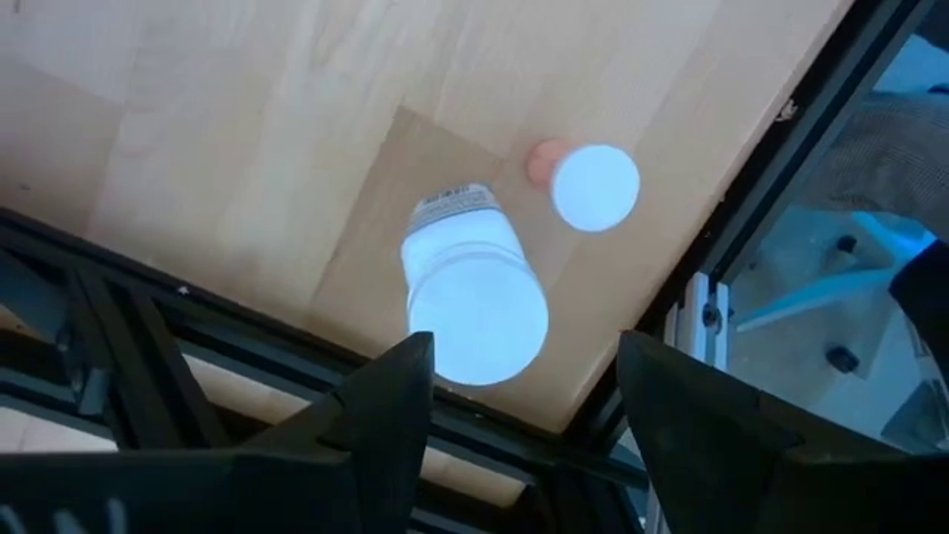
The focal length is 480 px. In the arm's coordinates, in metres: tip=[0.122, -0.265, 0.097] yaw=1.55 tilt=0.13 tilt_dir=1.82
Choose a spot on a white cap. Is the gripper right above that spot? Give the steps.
White cap: at (595, 183)
Spot straight below the gripper: (506, 315)
Offset right in the image ~ 0.029 m
Offset up in the image ~ 0.033 m
Image right, in the arm's axes = (cos(yaw), sin(yaw)) = (cos(1.55), sin(1.55)) = (0.021, 1.000)
Image up, in the arm's axes = (-sin(yaw), cos(yaw)) = (-1.000, 0.021)
Move = offset right * image right + offset up * image up = 0.029 * (0.021, 1.000) + 0.033 * (-1.000, 0.021) = (-0.032, 0.030) m
Goal = tip + move = (0.122, -0.265) + (-0.032, 0.030) = (0.090, -0.235) m
Length of the move = sqrt((-0.032)**2 + 0.030**2) = 0.044 m
Lined up (within 0.02 m)? 0.044 >= 0.02, so no
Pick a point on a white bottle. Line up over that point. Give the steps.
White bottle: at (476, 291)
Spot straight below the gripper: (506, 315)
Offset right in the image ~ -0.008 m
Offset up in the image ~ 0.008 m
Image right, in the arm's axes = (cos(yaw), sin(yaw)) = (cos(1.55), sin(1.55)) = (0.021, 1.000)
Image up, in the arm's axes = (-sin(yaw), cos(yaw)) = (-1.000, 0.021)
Move = offset right * image right + offset up * image up = -0.008 * (0.021, 1.000) + 0.008 * (-1.000, 0.021) = (-0.008, -0.008) m
Goal = tip + move = (0.122, -0.265) + (-0.008, -0.008) = (0.114, -0.273) m
Length of the move = sqrt((-0.008)**2 + (-0.008)**2) = 0.011 m
Lined up to begin with (within 0.02 m)? 0.011 < 0.02, so yes
